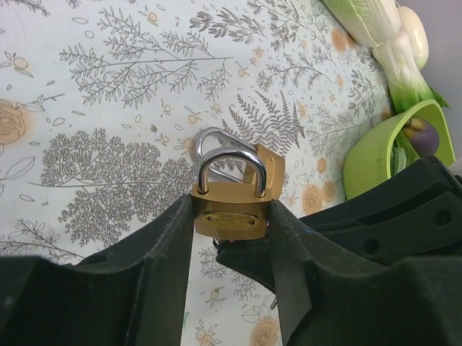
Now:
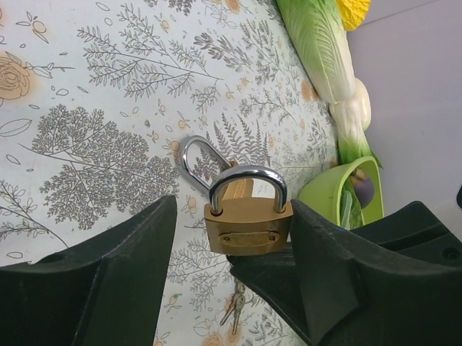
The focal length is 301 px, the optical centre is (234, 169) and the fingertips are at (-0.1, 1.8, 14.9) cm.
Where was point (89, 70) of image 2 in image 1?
[80, 92]
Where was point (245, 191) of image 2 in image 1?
[275, 173]
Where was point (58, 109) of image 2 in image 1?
[58, 139]
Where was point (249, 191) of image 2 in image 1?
[281, 170]
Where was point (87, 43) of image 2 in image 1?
[72, 64]
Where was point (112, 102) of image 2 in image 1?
[112, 117]
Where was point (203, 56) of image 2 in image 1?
[203, 39]
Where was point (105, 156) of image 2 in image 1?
[115, 172]
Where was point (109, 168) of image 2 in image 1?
[122, 183]
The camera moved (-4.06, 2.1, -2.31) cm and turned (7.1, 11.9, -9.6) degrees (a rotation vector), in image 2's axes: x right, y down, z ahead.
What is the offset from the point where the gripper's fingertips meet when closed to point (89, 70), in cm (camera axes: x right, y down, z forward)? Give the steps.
In image 1: (80, 92)
Lens distortion: small
Corrected for the turn = (80, 92) rotated by (-7.1, -11.9, 9.6) degrees = (12, 91)
Shift in x = 12 − 89 = -77 px
Pixels from centre = 12 − 234 = -222 px
Depth = (focal length × move right − pixels from centre × move ahead) / shift = (301 × (-4.06) − (-222) × (-2.31)) / (-77) = (-1222.06 − 512.82) / (-77) = -1734.88 / (-77) = 22.5 cm
Right of the camera ≈ -11.0 cm
Down from the camera ≈ -7.5 cm
Offset = (right, down, depth) − fingertips = (-11.0, -7.5, 22.5) − (-0.1, 1.8, 14.9) = (-10.9, -9.3, 7.6) cm
Between the fingers? no
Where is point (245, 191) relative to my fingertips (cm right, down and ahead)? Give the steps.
In image 1: (275, 173)
Lens distortion: small
Corrected for the turn = (275, 173) rotated by (-7.1, -11.9, 9.6) degrees = (208, 212)
Shift in x = 208 − 245 = -37 px
Pixels from centre = 208 − 234 = -26 px
Depth = (focal length × move right − pixels from centre × move ahead) / shift = (301 × (-4.06) − (-26) × (-2.31)) / (-37) = (-1222.06 − 60.06) / (-37) = -1282.12 / (-37) = 34.7 cm
Right of the camera = (x − centre x) × depth / focal length = (245 − 234) × 34.7 / 301 = 1.3 cm
Down from the camera = (y − centre y) × depth / focal length = (191 − 169) × 34.7 / 301 = 2.5 cm
Offset = (right, down, depth) − fingertips = (1.3, 2.5, 34.7) − (-0.1, 1.8, 14.9) = (1.4, 0.7, 19.8) cm
Between the fingers? no
